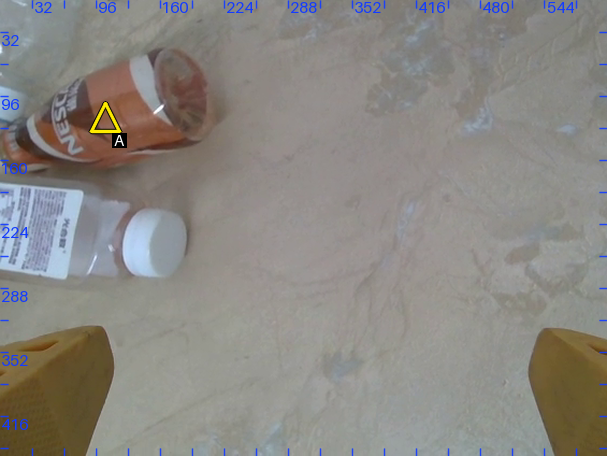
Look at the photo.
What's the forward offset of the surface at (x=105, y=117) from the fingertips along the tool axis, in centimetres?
16 cm

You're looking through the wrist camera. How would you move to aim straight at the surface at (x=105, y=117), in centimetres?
left by 12 cm / up by 1 cm

